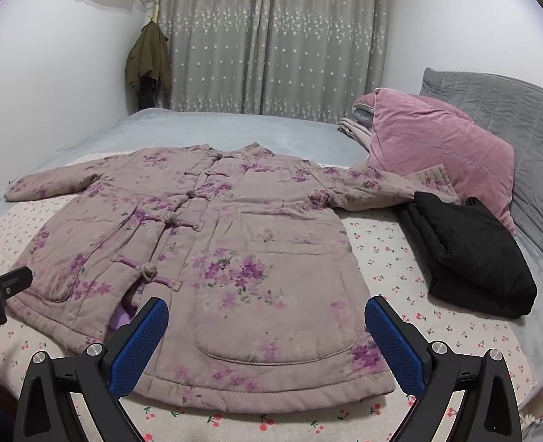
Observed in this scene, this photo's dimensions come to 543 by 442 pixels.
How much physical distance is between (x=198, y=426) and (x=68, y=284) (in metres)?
0.21

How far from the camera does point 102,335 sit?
0.16m

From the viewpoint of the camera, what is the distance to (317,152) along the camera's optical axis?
0.87 m

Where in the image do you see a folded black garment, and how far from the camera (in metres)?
(466, 260), 0.246 metres

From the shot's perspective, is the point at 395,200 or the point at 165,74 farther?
the point at 165,74

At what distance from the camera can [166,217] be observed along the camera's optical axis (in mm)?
348

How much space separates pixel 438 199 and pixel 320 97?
2.24m

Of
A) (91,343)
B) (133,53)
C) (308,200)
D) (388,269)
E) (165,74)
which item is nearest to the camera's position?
(91,343)

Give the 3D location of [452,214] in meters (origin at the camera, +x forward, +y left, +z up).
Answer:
(0.350, -0.340, 0.015)

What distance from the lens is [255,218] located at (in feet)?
1.26

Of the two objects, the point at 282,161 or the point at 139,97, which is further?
the point at 139,97

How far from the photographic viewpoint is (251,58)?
1998 mm

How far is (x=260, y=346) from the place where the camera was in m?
0.20

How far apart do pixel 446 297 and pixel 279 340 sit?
0.27 m

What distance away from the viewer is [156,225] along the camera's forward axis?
333 millimetres

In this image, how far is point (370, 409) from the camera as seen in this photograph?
164mm

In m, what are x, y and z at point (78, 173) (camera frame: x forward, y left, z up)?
(0.479, 0.527, 0.136)

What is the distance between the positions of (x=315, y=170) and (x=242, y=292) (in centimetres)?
36.4
